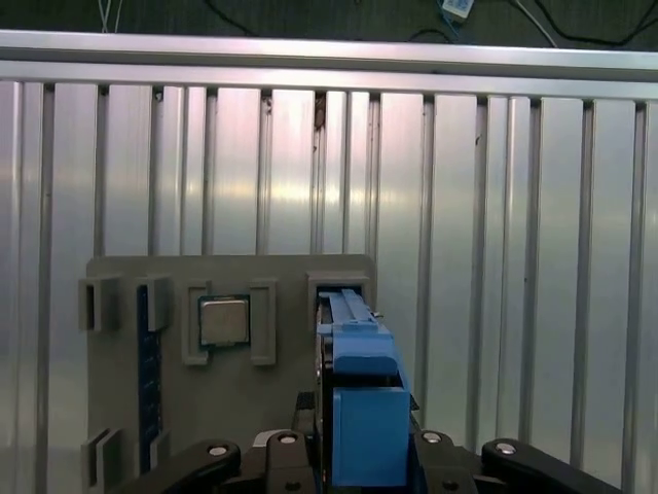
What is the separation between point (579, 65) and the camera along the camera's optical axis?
30.1cm

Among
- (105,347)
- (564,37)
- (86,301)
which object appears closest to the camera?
(86,301)

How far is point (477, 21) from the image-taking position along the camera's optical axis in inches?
45.16

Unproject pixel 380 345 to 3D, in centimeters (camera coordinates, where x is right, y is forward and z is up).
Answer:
(1.6, 12.1, -2.8)

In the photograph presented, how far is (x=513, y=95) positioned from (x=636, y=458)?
11.34 inches

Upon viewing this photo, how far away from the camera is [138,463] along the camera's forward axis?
10.50 inches

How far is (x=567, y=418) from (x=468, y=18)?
117.4 centimetres

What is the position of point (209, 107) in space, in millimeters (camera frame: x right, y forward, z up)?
(-87, 303, 107)

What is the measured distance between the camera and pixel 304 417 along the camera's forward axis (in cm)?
13.6

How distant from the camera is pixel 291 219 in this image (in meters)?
0.300

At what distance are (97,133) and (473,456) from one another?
0.316 m

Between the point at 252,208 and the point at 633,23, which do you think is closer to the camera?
the point at 252,208

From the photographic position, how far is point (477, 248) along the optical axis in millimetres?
305

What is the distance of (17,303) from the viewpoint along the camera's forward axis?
0.298 m

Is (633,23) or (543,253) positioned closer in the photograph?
(543,253)

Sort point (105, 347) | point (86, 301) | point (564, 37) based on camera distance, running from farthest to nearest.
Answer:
point (564, 37) → point (105, 347) → point (86, 301)

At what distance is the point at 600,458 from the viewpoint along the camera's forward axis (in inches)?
11.97

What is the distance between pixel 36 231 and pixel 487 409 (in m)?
0.360

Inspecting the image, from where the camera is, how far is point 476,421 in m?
0.303

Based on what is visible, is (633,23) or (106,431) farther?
(633,23)

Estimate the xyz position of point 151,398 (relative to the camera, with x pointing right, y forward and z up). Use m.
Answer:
(-0.121, 0.281, -0.102)

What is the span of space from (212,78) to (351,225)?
14.9 centimetres

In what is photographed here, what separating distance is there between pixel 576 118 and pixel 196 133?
0.282 meters
